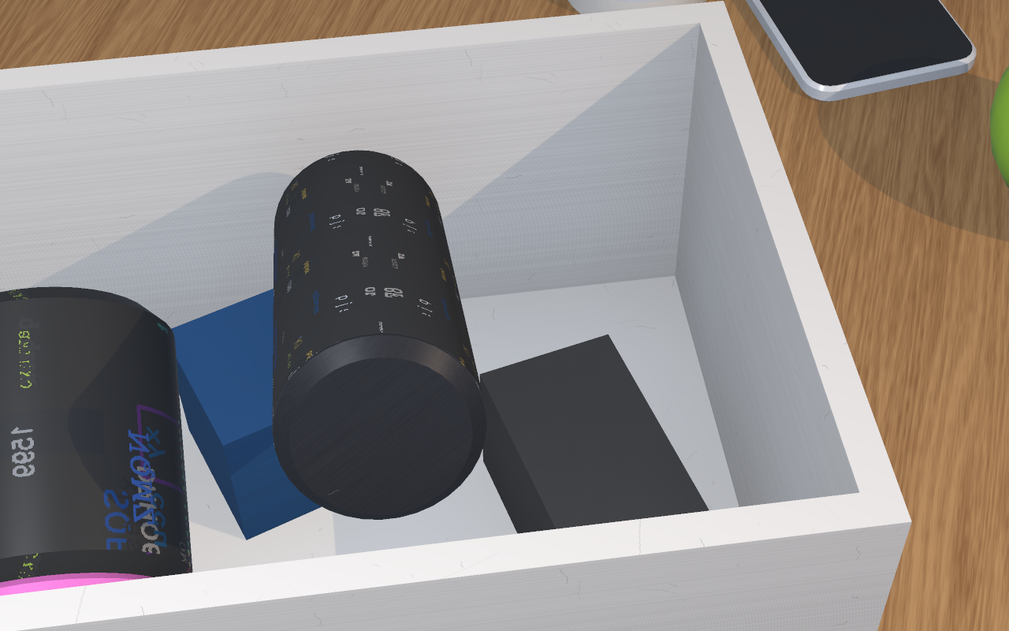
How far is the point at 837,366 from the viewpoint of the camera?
407 millimetres

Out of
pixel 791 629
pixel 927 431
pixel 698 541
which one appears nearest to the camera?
pixel 698 541

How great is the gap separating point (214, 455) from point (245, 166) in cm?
9.5

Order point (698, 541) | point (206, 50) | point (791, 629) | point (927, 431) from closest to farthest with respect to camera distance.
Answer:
point (698, 541) → point (791, 629) → point (206, 50) → point (927, 431)

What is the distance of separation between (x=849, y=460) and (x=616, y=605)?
67mm

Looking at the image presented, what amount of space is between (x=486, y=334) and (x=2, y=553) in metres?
0.202

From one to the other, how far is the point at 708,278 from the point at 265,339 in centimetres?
14.7

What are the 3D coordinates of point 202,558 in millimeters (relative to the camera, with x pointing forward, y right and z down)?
(509, -97, 78)

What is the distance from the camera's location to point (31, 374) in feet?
1.448

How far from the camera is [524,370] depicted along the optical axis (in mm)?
499

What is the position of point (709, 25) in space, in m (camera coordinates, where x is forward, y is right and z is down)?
(0.498, 0.064, -0.091)

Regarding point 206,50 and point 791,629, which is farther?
point 206,50

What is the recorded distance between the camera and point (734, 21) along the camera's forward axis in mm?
689

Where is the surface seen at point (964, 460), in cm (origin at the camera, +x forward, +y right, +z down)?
(53.4, 15.4, 4.9)

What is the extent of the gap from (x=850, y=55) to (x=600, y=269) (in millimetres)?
163

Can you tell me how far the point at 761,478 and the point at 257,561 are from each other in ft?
0.531

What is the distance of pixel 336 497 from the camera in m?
0.397

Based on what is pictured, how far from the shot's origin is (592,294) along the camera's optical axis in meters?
0.582

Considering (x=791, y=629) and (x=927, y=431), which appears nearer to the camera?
(x=791, y=629)

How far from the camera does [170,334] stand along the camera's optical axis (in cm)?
48.3

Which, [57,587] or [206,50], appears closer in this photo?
[57,587]

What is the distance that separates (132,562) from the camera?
1.431 feet

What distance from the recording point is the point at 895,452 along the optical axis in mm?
537
